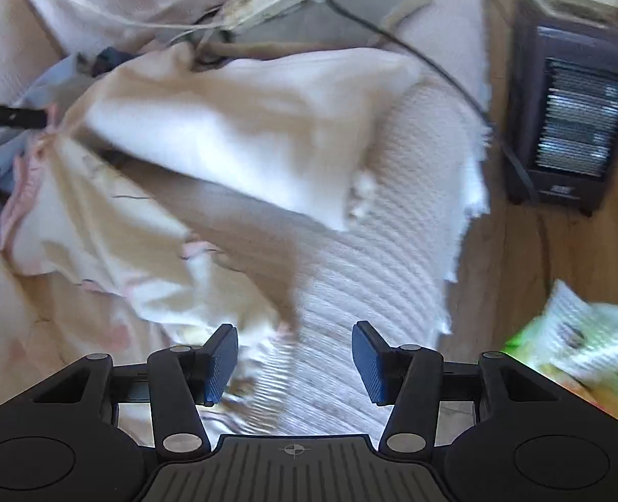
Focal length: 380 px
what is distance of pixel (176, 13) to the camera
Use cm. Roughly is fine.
Somewhere near 69 cm.
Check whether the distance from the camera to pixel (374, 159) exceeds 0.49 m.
no
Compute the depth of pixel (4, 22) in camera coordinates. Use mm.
About 409 mm.
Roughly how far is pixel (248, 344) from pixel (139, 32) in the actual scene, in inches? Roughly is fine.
They're about 28 in apart.
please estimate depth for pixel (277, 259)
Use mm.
245 mm.
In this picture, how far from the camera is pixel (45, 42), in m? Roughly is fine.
Depth: 0.49 m.
